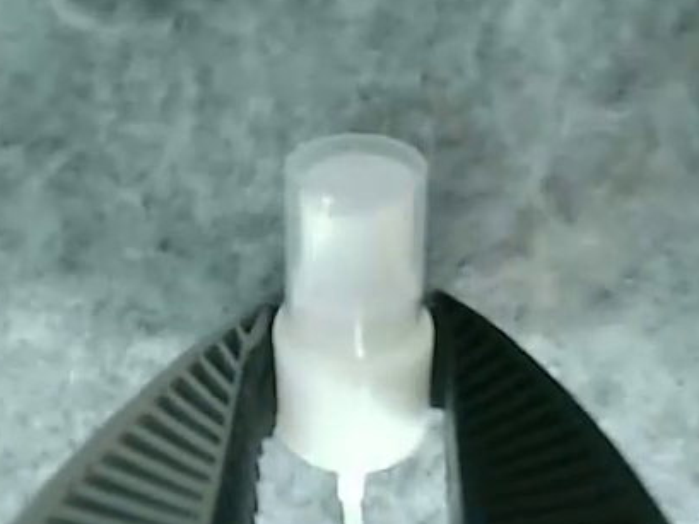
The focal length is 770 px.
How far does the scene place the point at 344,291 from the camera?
4.11 inches

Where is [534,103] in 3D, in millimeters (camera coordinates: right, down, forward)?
(26, -22, 106)

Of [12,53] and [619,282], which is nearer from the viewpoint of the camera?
[12,53]

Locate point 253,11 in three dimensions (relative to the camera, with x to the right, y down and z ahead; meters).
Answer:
(-0.011, -0.030, 0.092)

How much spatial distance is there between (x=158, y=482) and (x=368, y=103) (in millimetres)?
53

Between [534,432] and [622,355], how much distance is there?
0.165 ft

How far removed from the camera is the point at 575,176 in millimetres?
114

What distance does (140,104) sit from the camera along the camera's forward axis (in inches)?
3.76

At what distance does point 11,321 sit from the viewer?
109 millimetres

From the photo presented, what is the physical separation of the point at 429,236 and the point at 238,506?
0.154ft

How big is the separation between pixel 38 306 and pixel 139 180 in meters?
0.024

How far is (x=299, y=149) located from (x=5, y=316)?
0.047 m

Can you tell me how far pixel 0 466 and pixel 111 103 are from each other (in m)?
0.064

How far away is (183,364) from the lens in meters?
0.107

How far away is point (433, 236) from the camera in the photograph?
115 millimetres

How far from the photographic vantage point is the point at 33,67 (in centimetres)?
9.1

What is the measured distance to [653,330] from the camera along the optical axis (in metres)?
0.136

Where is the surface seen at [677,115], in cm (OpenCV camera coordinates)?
(4.8, -2.2, 11.2)

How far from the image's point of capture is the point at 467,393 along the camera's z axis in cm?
10.3
